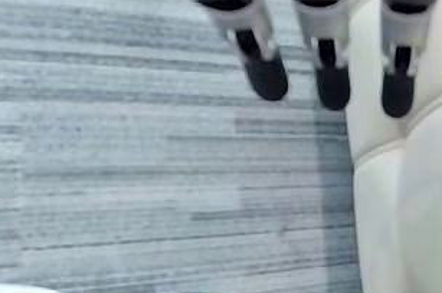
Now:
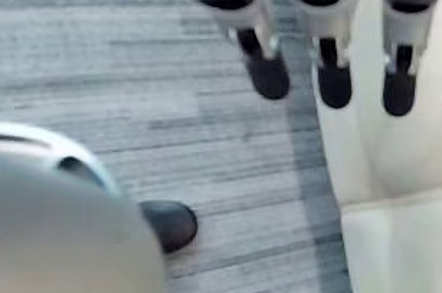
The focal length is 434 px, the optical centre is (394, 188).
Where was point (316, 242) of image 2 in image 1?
out of view
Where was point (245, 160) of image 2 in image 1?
[277, 254]
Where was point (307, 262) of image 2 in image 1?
out of view
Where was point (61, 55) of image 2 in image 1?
[119, 146]
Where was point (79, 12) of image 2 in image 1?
[143, 107]
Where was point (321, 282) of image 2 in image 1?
out of view
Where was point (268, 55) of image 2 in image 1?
on the gripper
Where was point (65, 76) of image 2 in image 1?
[120, 166]
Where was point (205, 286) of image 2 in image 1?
out of view
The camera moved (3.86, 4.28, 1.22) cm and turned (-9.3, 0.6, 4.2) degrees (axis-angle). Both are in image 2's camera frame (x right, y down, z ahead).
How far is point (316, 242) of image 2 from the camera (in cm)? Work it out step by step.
Match in image 1: out of view, so can't triangulate
Estimated depth: about 59.9 cm
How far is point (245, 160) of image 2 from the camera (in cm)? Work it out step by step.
Match in image 1: (277, 254)
Lens distortion: small
Without the rotation = (277, 254) rotated by (9.3, -0.6, -4.2) degrees = (276, 192)
Shift in y = 192 - 160 = 32 px
Pixels from centre = 192 - 188 = 4 px
Depth = (focal length * move down - pixels from centre * move ahead) / shift = (434 * 4.28 - 4 * 1.22) / 32 = (1857.52 - 4.88) / 32 = 1852.64 / 32 = 57.9 cm
